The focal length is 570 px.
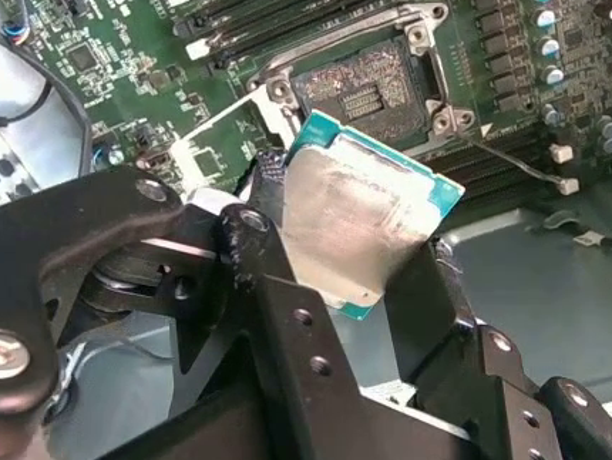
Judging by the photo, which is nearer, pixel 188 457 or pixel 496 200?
pixel 188 457

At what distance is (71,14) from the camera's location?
273 millimetres

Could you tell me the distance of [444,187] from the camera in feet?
0.468

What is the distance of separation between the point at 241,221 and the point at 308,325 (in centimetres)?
3.3

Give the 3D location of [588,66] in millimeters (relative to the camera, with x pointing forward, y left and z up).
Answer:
(280, -139, 81)

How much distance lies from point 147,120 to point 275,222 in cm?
19.9

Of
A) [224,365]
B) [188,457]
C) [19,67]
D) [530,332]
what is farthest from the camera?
[19,67]

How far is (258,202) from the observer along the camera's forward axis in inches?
5.03

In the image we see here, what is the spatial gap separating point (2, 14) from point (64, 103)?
50 mm

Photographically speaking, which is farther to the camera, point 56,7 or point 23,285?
point 56,7

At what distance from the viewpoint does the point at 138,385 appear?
0.328m

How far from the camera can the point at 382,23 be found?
27.1 centimetres

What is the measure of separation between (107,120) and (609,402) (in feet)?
0.868

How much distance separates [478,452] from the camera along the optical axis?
0.285 ft

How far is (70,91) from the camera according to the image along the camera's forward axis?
0.285 m

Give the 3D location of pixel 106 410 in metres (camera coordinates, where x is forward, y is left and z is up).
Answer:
(0.321, 0.116, -0.105)

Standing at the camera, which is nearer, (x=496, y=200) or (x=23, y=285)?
(x=23, y=285)

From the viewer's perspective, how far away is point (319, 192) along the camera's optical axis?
0.467 ft

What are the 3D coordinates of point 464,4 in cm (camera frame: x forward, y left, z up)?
(26.7, -7.4, 10.5)

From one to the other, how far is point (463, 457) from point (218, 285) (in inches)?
2.05

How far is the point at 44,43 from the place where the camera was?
0.280 meters

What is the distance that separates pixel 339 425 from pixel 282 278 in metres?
0.035

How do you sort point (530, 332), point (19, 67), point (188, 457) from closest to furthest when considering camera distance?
1. point (188, 457)
2. point (530, 332)
3. point (19, 67)
